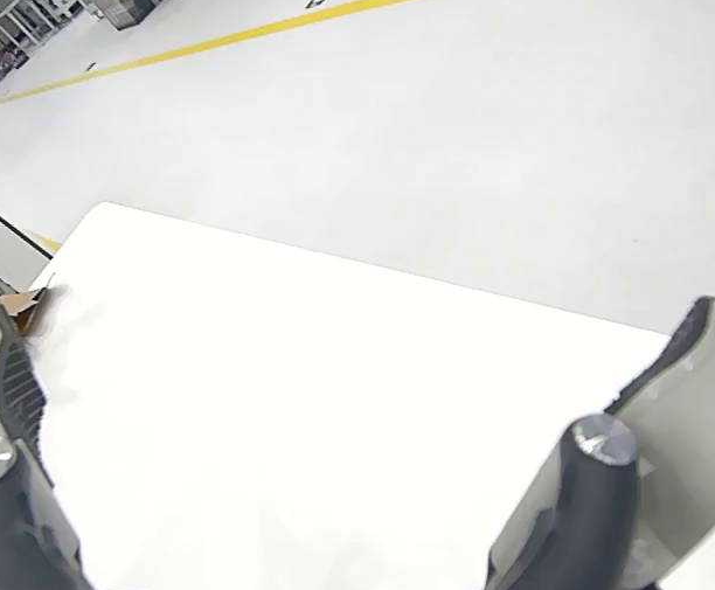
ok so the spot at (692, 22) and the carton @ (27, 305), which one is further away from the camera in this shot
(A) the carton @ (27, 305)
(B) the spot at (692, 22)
(B) the spot at (692, 22)

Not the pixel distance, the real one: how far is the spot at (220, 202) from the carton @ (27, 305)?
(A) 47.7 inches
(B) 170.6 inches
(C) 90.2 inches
(A) 47.7 inches

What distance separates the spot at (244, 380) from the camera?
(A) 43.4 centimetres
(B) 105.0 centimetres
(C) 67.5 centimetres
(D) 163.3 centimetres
(A) 43.4 centimetres

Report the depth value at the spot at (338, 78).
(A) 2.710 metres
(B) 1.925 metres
(B) 1.925 metres

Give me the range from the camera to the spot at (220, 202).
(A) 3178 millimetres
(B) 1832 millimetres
(B) 1832 millimetres

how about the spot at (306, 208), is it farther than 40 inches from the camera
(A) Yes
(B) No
(A) Yes

